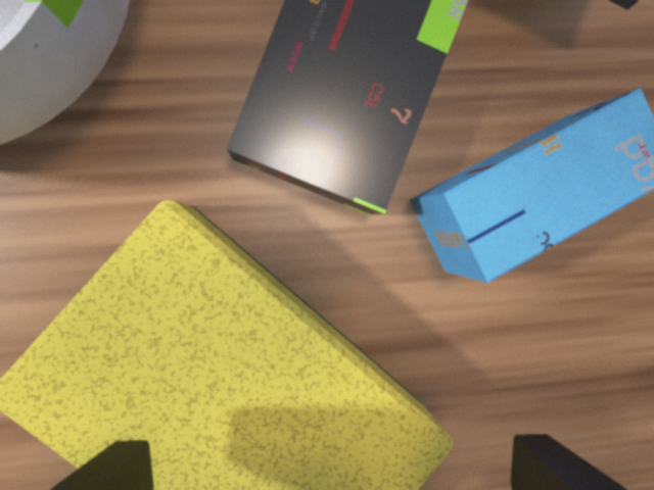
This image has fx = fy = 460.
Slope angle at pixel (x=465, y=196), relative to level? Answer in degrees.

~0 degrees

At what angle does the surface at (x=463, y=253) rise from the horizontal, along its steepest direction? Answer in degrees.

~90 degrees

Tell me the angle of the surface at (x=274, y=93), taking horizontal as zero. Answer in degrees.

~0 degrees

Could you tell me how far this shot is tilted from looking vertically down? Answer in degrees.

~7 degrees

